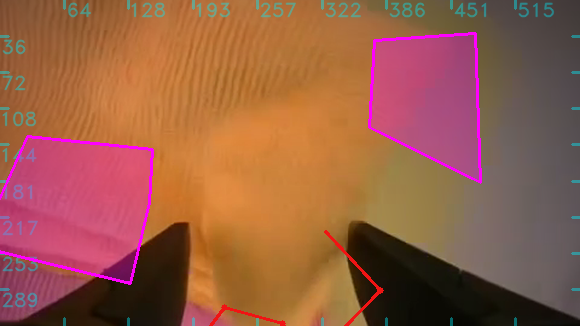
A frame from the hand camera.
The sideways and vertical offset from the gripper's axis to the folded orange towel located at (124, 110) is 1.9 inches left and 1.2 inches up.
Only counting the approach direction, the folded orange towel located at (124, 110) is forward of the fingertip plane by 1.4 inches.
